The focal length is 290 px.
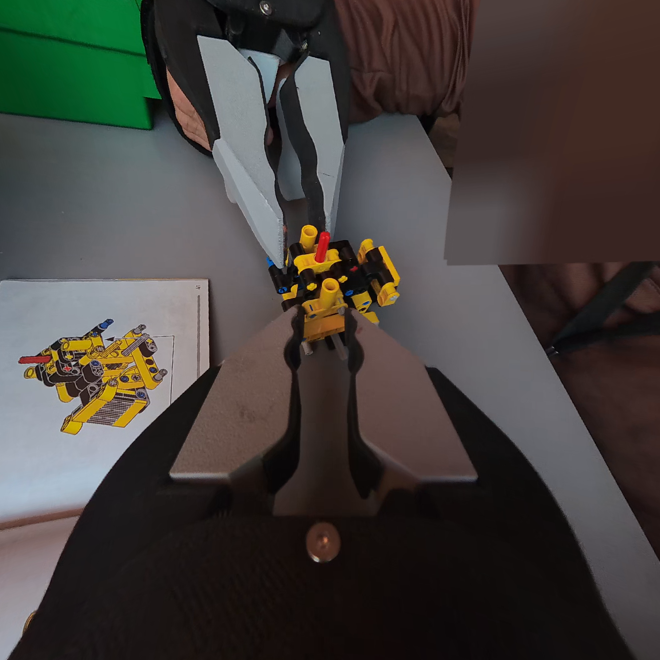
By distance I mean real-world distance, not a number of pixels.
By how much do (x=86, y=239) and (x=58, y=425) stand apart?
0.369ft

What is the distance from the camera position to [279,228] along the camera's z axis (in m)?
0.15

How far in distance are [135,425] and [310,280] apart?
0.11m

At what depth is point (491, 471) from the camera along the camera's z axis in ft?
0.21

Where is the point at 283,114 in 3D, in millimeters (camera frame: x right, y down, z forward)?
(-28, -127, 176)

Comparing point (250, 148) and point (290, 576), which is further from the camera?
point (250, 148)

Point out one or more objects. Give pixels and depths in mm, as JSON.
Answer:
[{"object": "lego model", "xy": [328, 283], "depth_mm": 143}, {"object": "green box", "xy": [60, 56], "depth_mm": 183}, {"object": "grey table", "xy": [90, 215], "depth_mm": 185}]

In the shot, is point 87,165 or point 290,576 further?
point 87,165

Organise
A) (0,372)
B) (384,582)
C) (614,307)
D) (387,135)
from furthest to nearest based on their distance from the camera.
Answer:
1. (387,135)
2. (614,307)
3. (0,372)
4. (384,582)

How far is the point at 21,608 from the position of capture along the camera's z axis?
0.09 metres

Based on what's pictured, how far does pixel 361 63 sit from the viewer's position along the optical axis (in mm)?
268

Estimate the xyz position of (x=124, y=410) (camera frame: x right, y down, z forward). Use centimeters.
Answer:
(-9.6, 3.8, 13.5)

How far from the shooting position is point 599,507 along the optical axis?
179 mm

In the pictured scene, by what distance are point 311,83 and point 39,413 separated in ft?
0.67

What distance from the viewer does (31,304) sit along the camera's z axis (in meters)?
0.15

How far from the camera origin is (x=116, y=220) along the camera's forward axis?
0.19m

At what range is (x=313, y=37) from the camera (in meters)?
0.15

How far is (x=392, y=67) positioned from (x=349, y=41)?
53 mm
